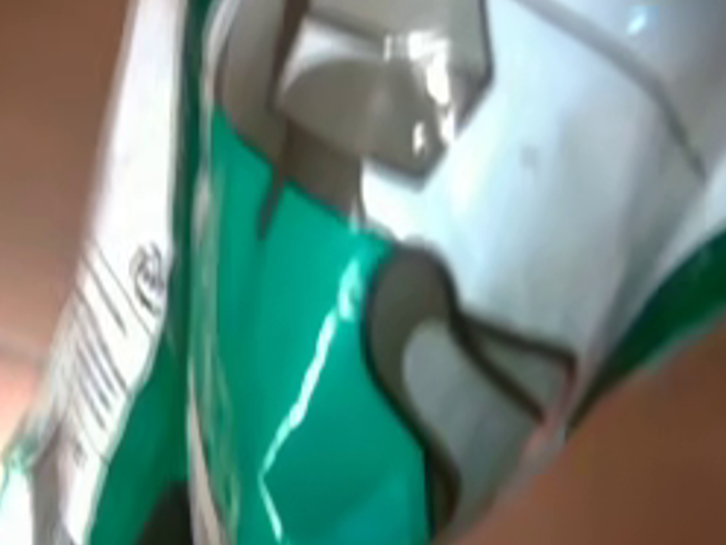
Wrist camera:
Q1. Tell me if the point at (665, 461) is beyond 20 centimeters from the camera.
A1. Yes.

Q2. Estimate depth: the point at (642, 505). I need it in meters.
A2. 0.443 meters.

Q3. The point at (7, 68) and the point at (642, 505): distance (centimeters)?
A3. 35.9 centimeters.

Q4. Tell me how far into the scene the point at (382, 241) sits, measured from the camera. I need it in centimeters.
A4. 6.4 centimeters.

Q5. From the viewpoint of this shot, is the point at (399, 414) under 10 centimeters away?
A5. Yes.

